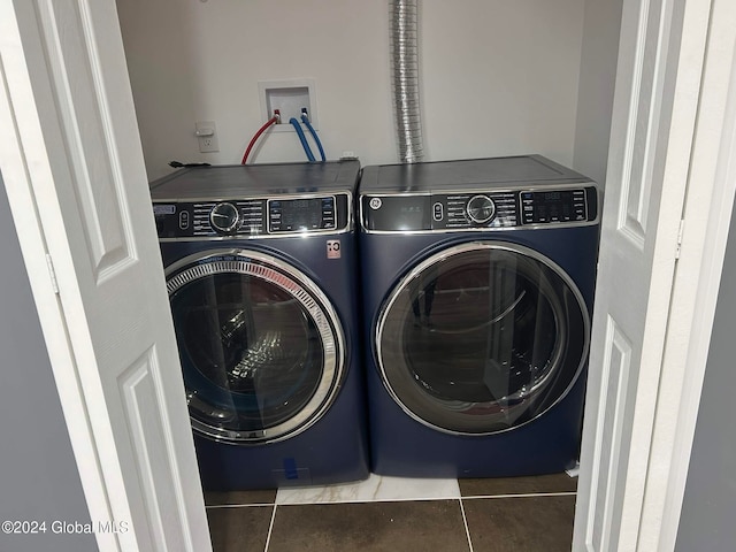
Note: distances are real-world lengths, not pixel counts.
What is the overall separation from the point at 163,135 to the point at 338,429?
125cm

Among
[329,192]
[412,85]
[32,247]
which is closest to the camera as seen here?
[32,247]

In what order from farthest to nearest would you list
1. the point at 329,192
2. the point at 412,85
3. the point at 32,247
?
the point at 412,85 > the point at 329,192 > the point at 32,247

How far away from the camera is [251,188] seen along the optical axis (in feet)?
5.24

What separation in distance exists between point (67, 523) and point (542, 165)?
5.20 ft

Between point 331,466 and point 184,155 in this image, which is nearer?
point 331,466

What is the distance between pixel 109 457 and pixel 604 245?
0.94 m

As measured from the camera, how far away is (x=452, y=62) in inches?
76.7

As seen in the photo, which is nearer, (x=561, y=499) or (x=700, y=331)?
(x=700, y=331)

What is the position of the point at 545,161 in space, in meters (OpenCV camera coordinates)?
(0.60, -0.38, 1.84)

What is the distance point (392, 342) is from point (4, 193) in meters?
1.04

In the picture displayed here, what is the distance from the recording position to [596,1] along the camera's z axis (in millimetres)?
1784

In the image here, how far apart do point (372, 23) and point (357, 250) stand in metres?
0.88

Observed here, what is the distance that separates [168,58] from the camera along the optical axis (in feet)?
6.41

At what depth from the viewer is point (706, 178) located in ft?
2.48

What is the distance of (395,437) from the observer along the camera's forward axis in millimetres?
1711

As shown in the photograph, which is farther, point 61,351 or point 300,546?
point 300,546

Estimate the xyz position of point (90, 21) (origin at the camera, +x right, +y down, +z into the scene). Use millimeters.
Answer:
(-423, -388, 836)

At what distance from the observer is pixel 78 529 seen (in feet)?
3.13

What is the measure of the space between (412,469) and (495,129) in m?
1.23

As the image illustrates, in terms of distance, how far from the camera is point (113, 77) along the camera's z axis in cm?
89

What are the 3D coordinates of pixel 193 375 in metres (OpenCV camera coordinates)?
(-0.52, 0.30, 1.65)

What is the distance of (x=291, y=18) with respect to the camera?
1.90m
